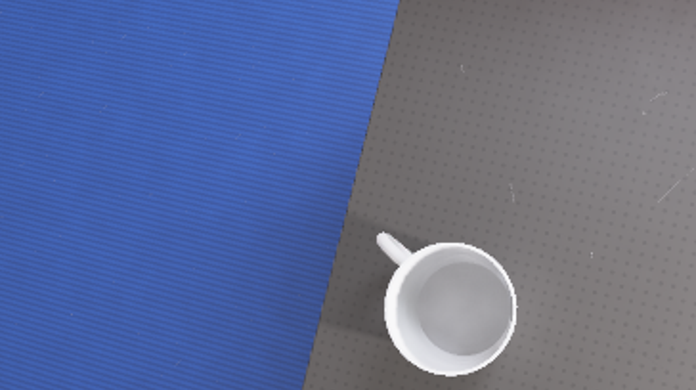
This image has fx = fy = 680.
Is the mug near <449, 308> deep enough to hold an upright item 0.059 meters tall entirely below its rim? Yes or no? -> Yes
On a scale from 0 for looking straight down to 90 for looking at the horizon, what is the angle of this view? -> 18°
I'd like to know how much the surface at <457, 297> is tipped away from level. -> 0°
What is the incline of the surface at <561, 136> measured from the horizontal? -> 0°
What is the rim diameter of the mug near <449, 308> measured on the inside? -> 0.091 meters
